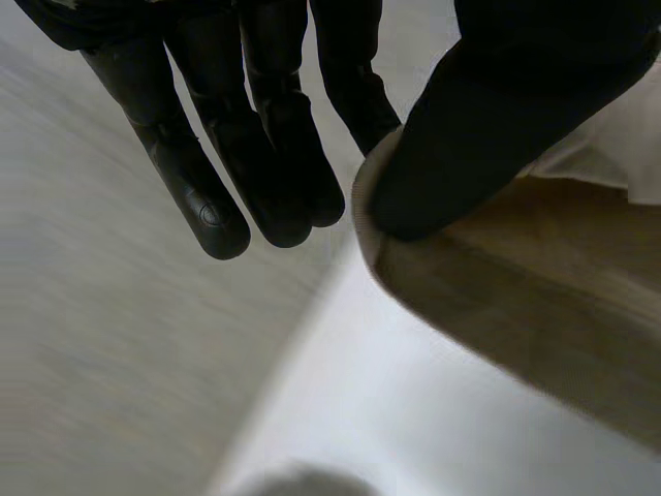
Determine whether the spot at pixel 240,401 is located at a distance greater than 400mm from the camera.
Yes.

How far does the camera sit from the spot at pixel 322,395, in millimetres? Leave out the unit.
485

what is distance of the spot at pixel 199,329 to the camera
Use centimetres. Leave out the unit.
60.0

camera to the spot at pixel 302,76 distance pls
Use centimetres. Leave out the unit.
70.5

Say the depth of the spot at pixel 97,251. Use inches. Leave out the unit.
21.7

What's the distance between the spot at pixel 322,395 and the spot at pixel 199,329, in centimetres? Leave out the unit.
22.5

